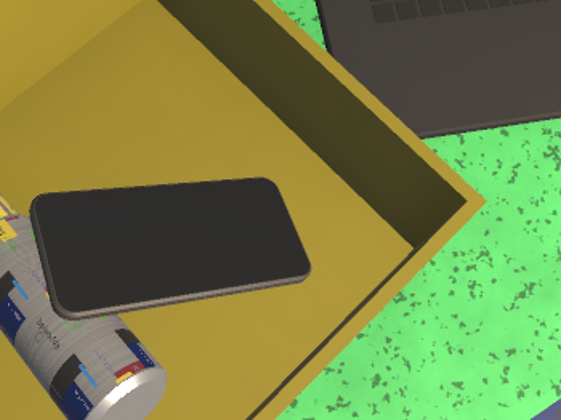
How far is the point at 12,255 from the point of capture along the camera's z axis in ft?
1.26

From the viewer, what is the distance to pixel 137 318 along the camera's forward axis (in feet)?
1.59

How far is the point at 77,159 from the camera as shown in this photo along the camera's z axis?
0.51 m

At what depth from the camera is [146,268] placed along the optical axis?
0.39 m

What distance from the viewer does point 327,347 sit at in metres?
0.37

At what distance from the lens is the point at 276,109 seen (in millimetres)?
527

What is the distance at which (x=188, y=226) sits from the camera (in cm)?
41.6

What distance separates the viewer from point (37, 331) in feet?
1.19

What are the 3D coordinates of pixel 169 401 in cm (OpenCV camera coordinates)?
(-7.5, 12.8, 47.1)

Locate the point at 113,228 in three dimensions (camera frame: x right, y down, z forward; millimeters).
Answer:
(-93, 10, 394)

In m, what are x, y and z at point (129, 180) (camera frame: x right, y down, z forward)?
(-0.110, -0.021, 0.513)

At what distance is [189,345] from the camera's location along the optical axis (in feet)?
1.58
